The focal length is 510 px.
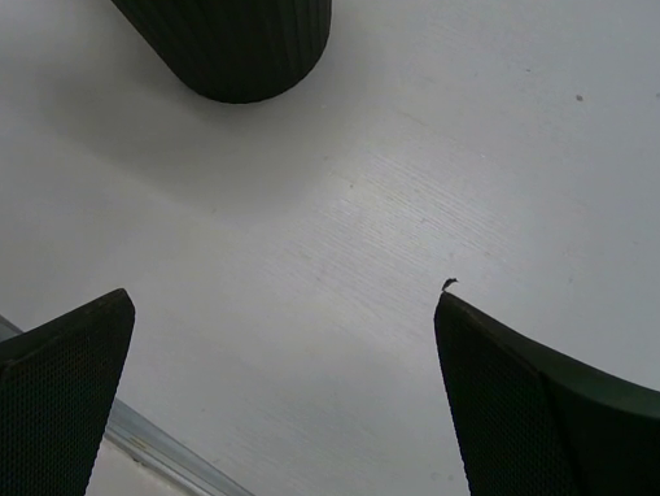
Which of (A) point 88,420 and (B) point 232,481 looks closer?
(A) point 88,420

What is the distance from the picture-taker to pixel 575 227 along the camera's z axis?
48.0 cm

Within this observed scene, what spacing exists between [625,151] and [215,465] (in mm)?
482

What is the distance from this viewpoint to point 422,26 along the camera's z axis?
1.733 ft

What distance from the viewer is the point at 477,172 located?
1.624 feet

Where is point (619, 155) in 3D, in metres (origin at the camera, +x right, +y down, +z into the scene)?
(0.273, -0.088, 0.491)

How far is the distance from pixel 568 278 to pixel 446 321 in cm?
37.7

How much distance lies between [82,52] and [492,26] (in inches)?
17.34

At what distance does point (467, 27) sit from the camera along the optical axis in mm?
525

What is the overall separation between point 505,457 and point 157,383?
430 mm

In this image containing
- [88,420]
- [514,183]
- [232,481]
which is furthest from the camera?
[514,183]

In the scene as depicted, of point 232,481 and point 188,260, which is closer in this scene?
point 232,481

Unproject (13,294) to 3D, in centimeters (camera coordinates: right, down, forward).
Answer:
(-32.3, 4.7, 49.8)

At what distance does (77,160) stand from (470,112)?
0.407 metres

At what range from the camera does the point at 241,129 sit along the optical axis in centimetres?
51.7

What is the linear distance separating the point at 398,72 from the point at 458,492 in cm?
39.9

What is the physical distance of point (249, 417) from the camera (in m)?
0.462

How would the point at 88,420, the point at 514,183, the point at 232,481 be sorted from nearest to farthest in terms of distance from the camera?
the point at 88,420 < the point at 232,481 < the point at 514,183

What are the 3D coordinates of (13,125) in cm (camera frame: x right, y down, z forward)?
(-34.6, -13.4, 53.4)

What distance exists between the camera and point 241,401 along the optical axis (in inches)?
18.32

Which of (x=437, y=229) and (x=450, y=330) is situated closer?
(x=450, y=330)

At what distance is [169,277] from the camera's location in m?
0.491

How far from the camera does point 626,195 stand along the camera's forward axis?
1.584 feet
